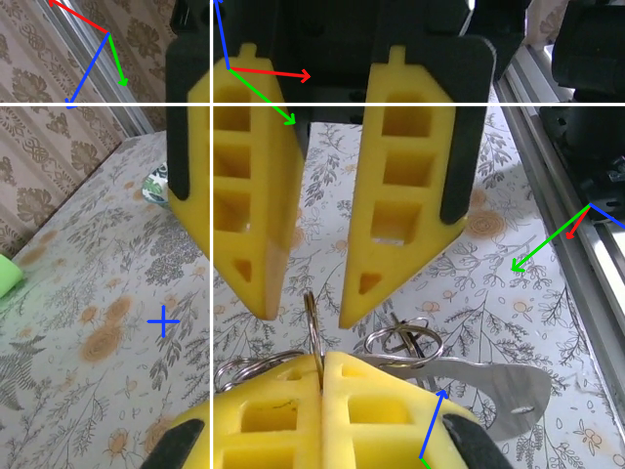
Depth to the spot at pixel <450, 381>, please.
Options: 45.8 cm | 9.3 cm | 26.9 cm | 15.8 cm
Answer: 26.9 cm
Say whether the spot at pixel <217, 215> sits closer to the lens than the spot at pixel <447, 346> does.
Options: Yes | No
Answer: Yes
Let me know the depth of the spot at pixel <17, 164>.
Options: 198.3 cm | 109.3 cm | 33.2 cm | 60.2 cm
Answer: 60.2 cm
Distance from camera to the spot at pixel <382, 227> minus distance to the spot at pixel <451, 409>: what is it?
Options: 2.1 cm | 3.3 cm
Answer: 3.3 cm
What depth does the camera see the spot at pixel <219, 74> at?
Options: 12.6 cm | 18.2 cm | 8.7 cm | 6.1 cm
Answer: 8.7 cm
